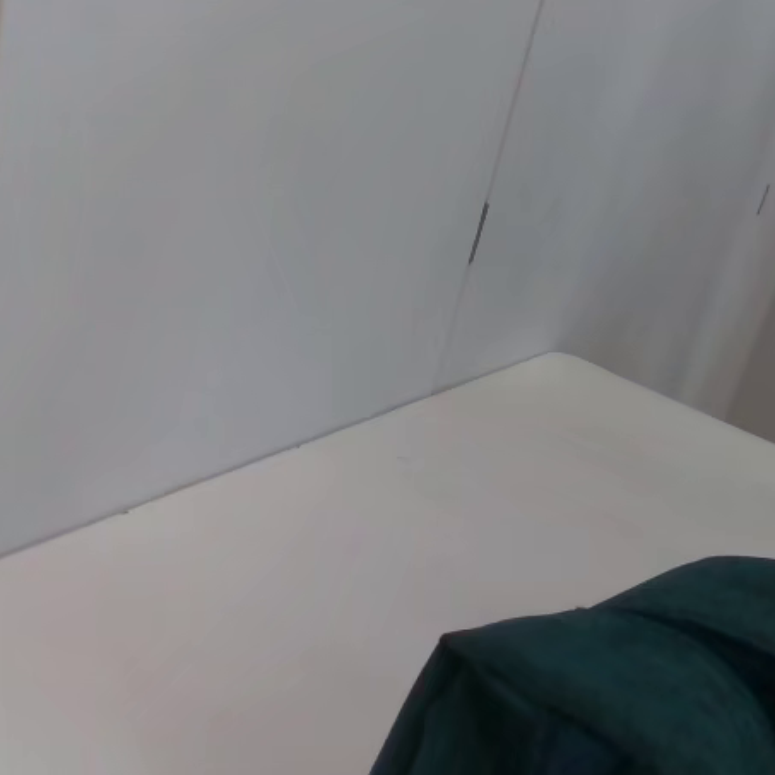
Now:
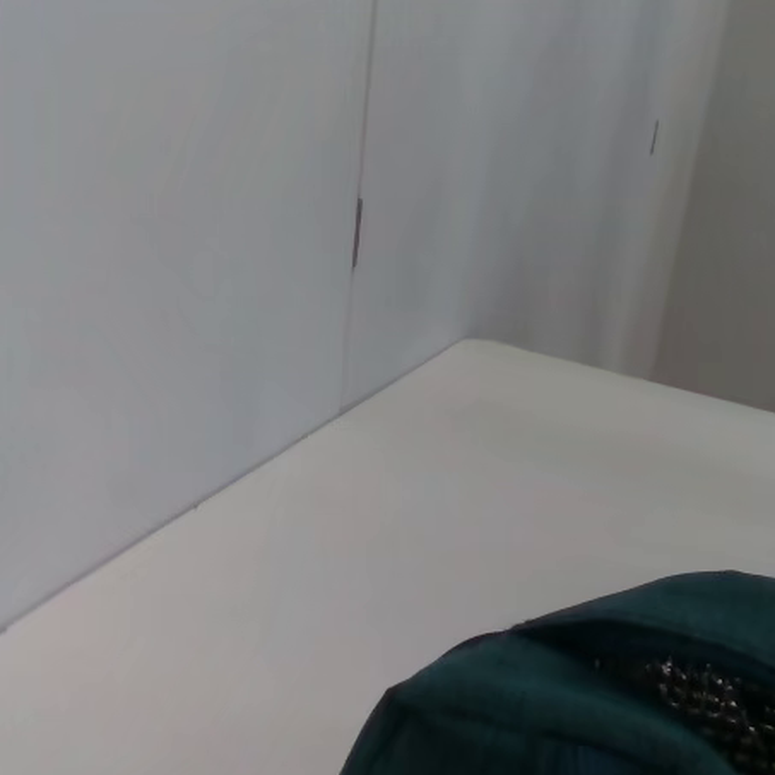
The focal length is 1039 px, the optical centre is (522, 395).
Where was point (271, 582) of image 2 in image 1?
[354, 523]
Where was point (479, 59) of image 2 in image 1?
[616, 97]
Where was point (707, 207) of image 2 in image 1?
out of view
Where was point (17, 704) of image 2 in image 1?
[132, 574]
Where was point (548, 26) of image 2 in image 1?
[683, 78]
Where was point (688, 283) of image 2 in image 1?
[773, 346]
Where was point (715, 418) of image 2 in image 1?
out of view
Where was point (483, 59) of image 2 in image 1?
[619, 97]
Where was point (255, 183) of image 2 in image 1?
[405, 171]
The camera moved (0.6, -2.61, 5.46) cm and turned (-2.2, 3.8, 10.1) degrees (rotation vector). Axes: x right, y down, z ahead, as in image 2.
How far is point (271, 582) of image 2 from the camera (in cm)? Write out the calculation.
In image 1: (354, 523)
Lens distortion: small
Without the rotation = (354, 523) rotated by (2.2, -3.8, -10.1) degrees = (306, 518)
Shift in y = 518 − 582 = -64 px
Pixels from centre = 518 − 395 = 123 px
Depth = (focal length × move down − pixels from centre × move ahead) ÷ shift = (1039 × (-2.61) − 123 × 5.46) ÷ (-64) = (-2711.79 − 671.58) ÷ (-64) = -3383.37 ÷ (-64) = 52.9 cm
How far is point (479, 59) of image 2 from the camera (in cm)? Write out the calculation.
In image 1: (616, 97)
Lens distortion: small
Without the rotation = (616, 97) rotated by (2.2, -3.8, -10.1) degrees = (490, 48)
Shift in x = 490 − 479 = 11 px
Pixels from centre = 490 − 522 = -32 px
Depth = (focal length × move right − pixels from centre × move ahead) ÷ shift = (1039 × 0.6 − (-32) × 5.46) ÷ 11 = (623.4 − (-174.72)) ÷ 11 = 798.12 ÷ 11 = 72.6 cm
